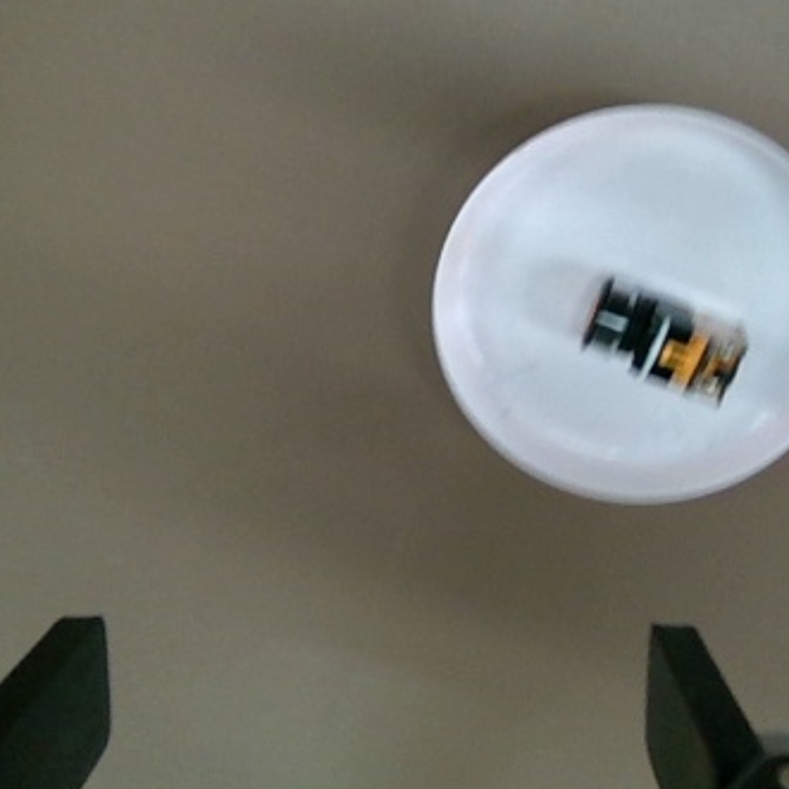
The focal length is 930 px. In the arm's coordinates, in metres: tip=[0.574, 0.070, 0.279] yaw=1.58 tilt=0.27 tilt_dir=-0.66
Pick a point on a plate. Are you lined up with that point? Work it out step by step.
Plate: pixel (532, 361)
Where the gripper would land: (518, 250)
Offset right in the image: about 0.008 m
Offset up in the image: about -0.054 m
Image right, in the arm's axes = (cos(yaw), sin(yaw)) = (cos(1.58), sin(1.58)) = (-0.009, 1.000)
Image up, in the arm's axes = (-sin(yaw), cos(yaw)) = (-1.000, -0.009)
Move = offset right * image right + offset up * image up = 0.008 * (-0.009, 1.000) + (-0.054) * (-1.000, -0.009) = (0.054, 0.008) m
Target = tip + move = (0.574, 0.070) + (0.054, 0.008) = (0.628, 0.078) m
Length of the move = sqrt(0.054^2 + 0.008^2) = 0.055 m
Lined up (within 0.02 m)? 0.055 >= 0.02, so no
